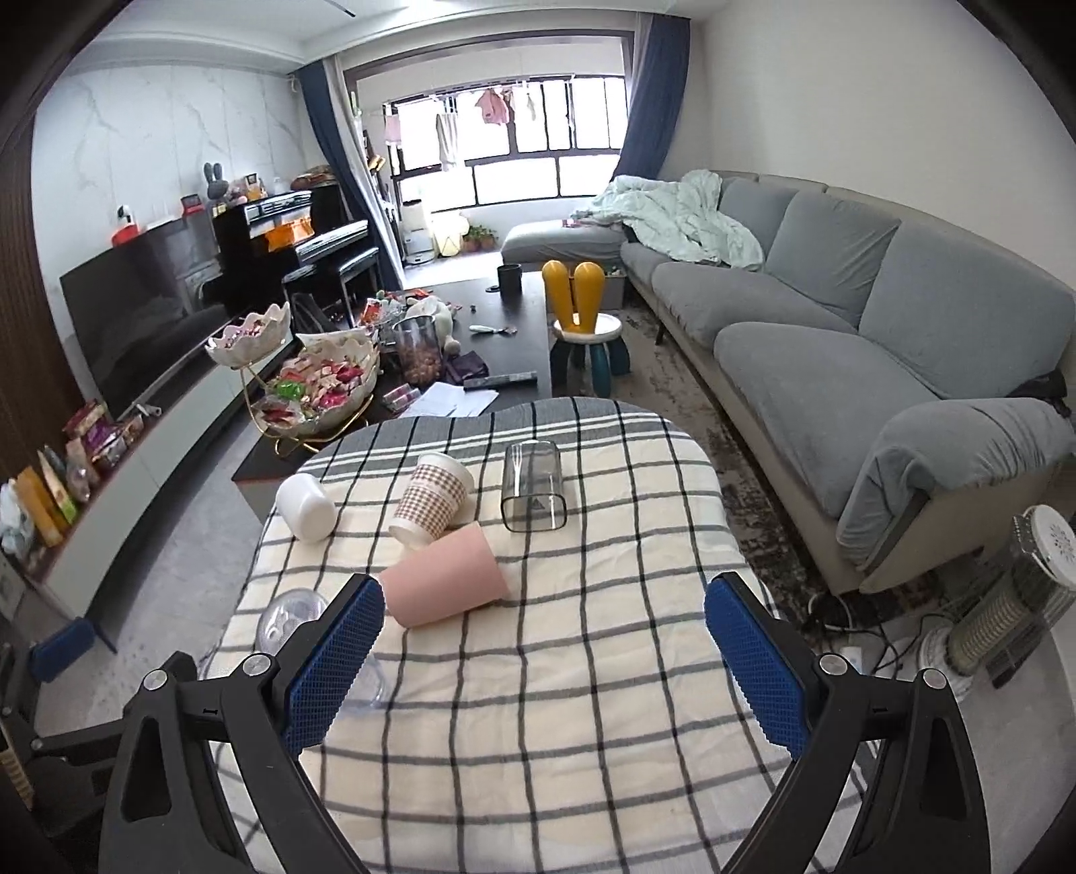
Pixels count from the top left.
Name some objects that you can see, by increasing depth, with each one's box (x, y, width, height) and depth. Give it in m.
- pink cup: [379, 523, 129, 105]; 0.335 m
- white cup: [276, 473, 61, 69]; 0.412 m
- checkered paper cup: [388, 453, 86, 96]; 0.423 m
- gray transparent glass: [501, 440, 66, 92]; 0.470 m
- candy bowl: [204, 303, 87, 67]; 0.563 m
- candy bowl: [252, 336, 127, 104]; 0.734 m
- gray transparent glass: [394, 315, 49, 73]; 0.846 m
- yellow rabbit ear chair: [542, 260, 88, 138]; 1.370 m
- light green blanket: [572, 169, 192, 100]; 1.847 m
- black piano: [213, 185, 168, 142]; 2.240 m

